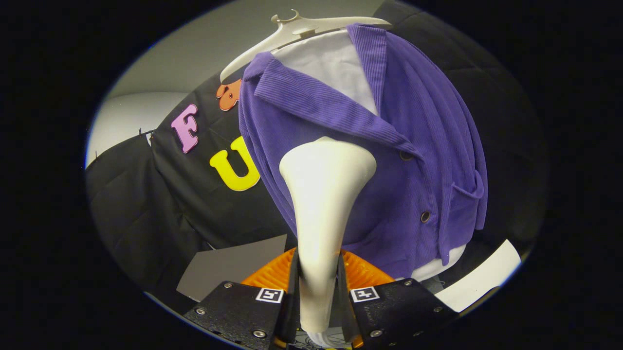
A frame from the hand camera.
The grey panel near <233, 267> and the white shirt near <336, 68>: distance?
Answer:
57 cm
Please tell me the depth of the grey panel near <233, 267> as seen from the camera.
Answer:
35 cm
Point <328, 277> — depth?
Answer:
11 cm
What's the distance between the garment steamer near <323, 194> and the purple corduroy jacket near <413, 160>?
Answer:
15 cm
how far is it point <361, 250> to point <328, 277>
Answer:
18 cm
Measure the straight-line distance from point <246, 223> to point <210, 105>.
Answer:
90 cm
